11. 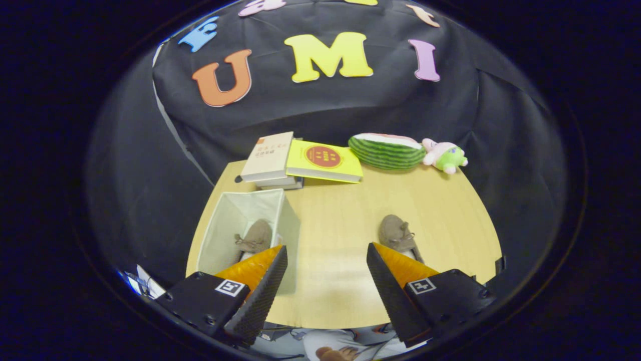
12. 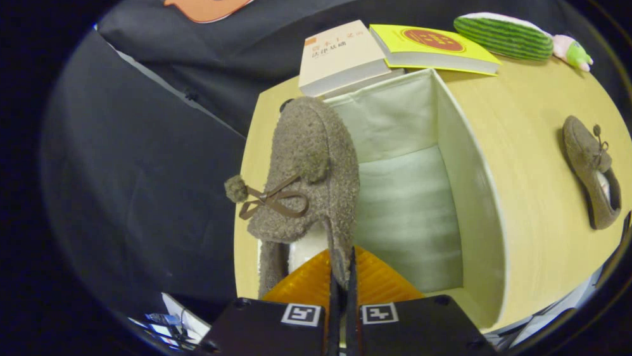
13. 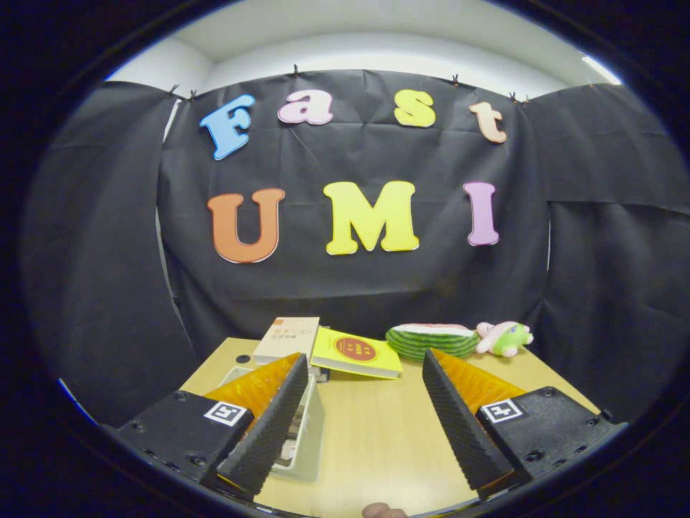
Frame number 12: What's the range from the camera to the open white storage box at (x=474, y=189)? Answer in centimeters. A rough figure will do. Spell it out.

fifteen centimetres

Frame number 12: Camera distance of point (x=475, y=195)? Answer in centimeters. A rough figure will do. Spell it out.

fourteen centimetres

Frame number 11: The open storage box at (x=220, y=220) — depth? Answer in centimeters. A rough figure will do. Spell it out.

thirty-five centimetres

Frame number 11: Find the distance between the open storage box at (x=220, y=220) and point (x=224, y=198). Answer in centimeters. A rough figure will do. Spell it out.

seven centimetres

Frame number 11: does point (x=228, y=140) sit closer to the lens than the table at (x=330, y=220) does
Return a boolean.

false

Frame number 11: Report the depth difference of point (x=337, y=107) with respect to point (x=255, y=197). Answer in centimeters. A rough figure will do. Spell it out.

twenty-eight centimetres

